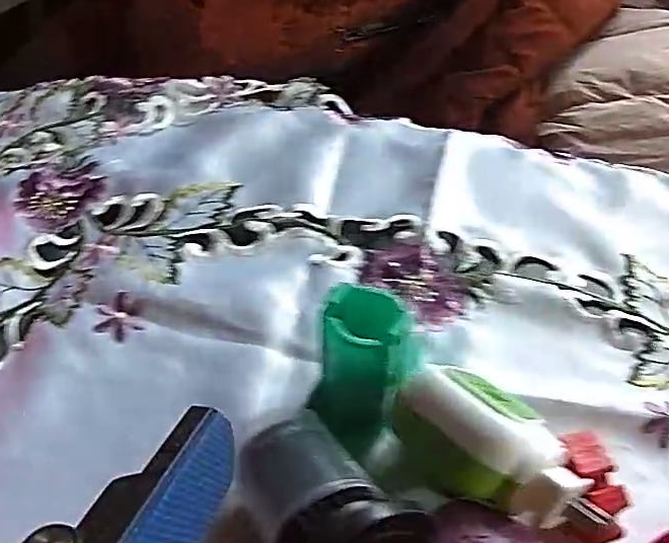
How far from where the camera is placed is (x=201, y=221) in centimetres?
35.1

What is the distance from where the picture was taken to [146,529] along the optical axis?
84mm

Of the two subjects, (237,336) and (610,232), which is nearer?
(237,336)

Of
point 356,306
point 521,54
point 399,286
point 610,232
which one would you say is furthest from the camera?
point 521,54

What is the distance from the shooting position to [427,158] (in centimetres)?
39.7

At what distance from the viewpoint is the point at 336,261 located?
331 millimetres

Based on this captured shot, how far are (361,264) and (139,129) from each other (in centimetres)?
20.6

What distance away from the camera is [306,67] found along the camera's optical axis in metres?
0.606

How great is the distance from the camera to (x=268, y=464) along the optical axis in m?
0.208

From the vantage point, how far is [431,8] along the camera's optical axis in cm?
62.0

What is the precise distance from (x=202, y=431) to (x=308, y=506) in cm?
9.2

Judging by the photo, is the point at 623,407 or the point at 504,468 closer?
the point at 504,468

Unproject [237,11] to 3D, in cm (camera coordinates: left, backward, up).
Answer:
(11.7, -65.4, 28.7)

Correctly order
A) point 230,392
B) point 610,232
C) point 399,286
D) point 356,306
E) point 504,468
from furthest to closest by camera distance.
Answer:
point 610,232 → point 399,286 → point 230,392 → point 356,306 → point 504,468

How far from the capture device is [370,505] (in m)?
0.186

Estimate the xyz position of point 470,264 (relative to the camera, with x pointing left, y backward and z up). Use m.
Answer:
(-0.073, -0.332, 0.003)

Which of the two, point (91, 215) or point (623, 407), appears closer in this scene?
point (623, 407)

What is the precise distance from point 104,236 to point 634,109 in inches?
17.72

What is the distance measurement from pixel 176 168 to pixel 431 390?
24.1cm

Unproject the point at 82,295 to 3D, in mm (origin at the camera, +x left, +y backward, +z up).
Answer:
(132, -306, -13)

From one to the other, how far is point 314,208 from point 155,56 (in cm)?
37.8

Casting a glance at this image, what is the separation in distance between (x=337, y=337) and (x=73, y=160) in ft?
0.867

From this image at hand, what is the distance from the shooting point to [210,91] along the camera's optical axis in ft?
1.492
